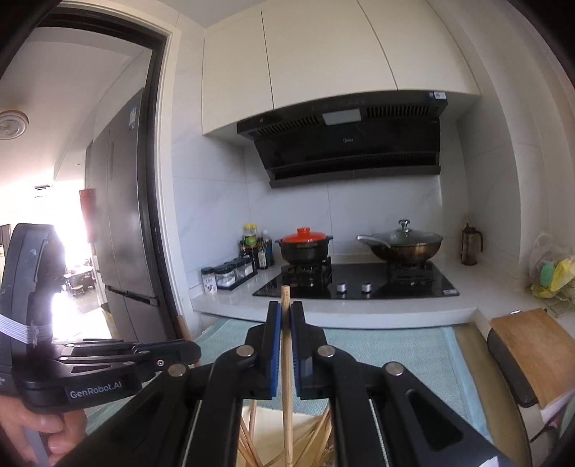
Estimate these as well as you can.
- The spot at pixel column 274, row 191 and the spot at pixel column 144, row 273: which is further from the camera?
- the spot at pixel column 274, row 191
- The spot at pixel column 271, row 246 and the spot at pixel column 323, row 259: which is further from the camera?
- the spot at pixel column 271, row 246
- The spot at pixel column 339, row 105 and the spot at pixel column 402, row 332: which is further from the camera?
- the spot at pixel column 339, row 105
